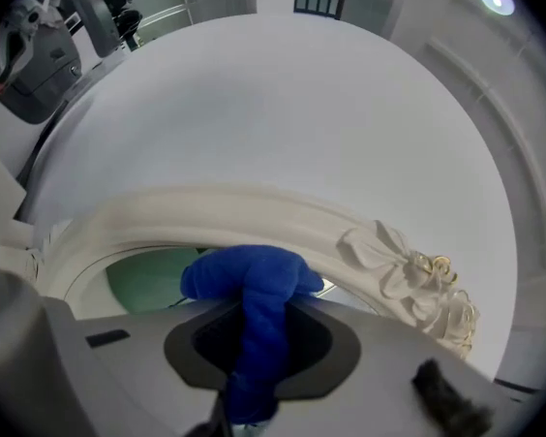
The point at (256, 289) is how far from the camera in centimetres? Return JSON. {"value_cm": 8}
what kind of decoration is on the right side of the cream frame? it has raised, sculpted flowers with some gold-coloured details.
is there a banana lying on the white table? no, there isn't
At what distance from the camera does the blue cloth @ (248, 274) appear in centimetres? Return JSON. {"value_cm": 9}
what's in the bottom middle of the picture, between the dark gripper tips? a bunched-up piece of blue fabric
Guess how far the point at (230, 296) is from the lens. (Unit: centimetres) Return JSON. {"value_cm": 9}
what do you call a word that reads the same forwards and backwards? it's called a palindrome, like 'level'.
